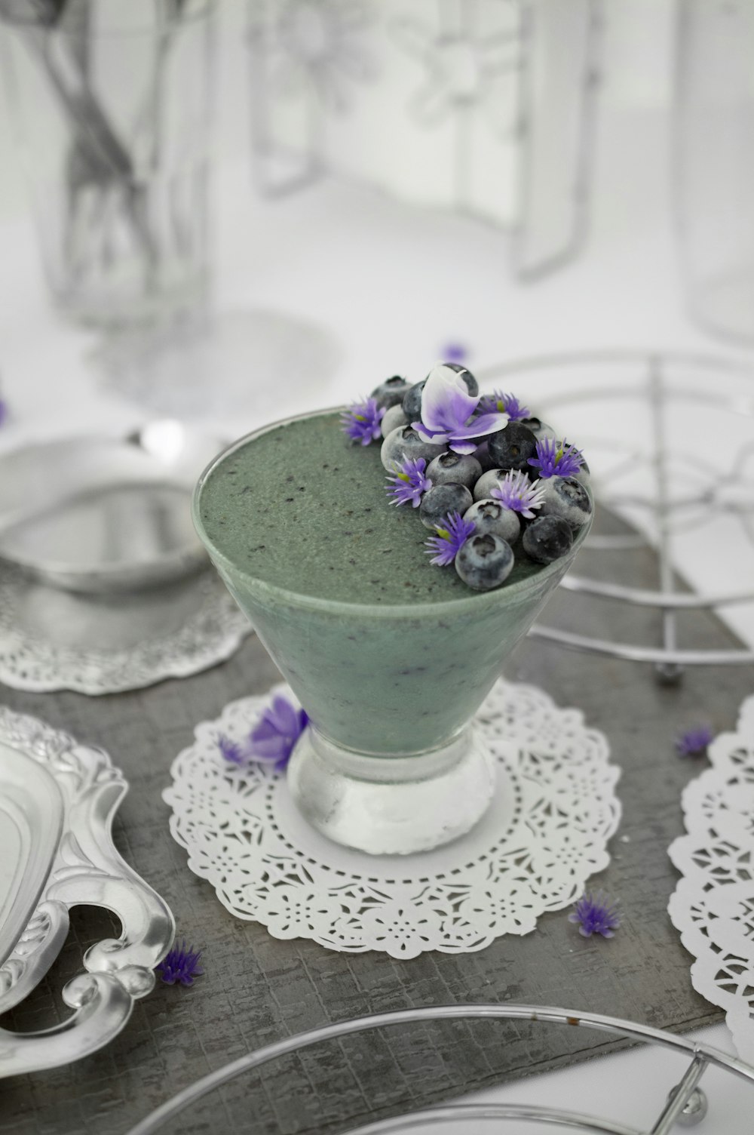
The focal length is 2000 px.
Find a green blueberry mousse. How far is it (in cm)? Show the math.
Location: (357, 589)
Opposite edges: (225, 453), (473, 712)
Size in the image = √((473 - 225)² + (712 - 453)²) = 359 px
Actual size ≈ 8.9 cm
Distance from the camera = focal length · actual size / size in the image = 2000 · 8.9 / 359 = 49.6 cm
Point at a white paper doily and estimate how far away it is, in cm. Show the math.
Location: (422, 885)
Opposite edges: (191, 855), (616, 824)
Size in the image = √((616 - 191)² + (855 - 824)²) = 426 px
Actual size ≈ 11.4 cm
Distance from the camera = focal length · actual size / size in the image = 2000 · 11.4 / 426 = 53.5 cm
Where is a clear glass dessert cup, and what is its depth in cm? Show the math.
Location: (387, 698)
Opposite edges: (261, 429), (455, 838)
Size in the image = √((455 - 261)² + (838 - 429)²) = 453 px
Actual size ≈ 11.4 cm
Distance from the camera = focal length · actual size / size in the image = 2000 · 11.4 / 453 = 50.3 cm
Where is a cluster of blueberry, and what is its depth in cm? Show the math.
Location: (475, 472)
Opposite edges: (373, 391), (568, 549)
Size in the image = √((568 - 373)² + (549 - 391)²) = 251 px
Actual size ≈ 6.2 cm
Distance from the camera = focal length · actual size / size in the image = 2000 · 6.2 / 251 = 49.4 cm
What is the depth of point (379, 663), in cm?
48.3
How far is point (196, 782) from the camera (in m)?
0.559
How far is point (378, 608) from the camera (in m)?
0.467
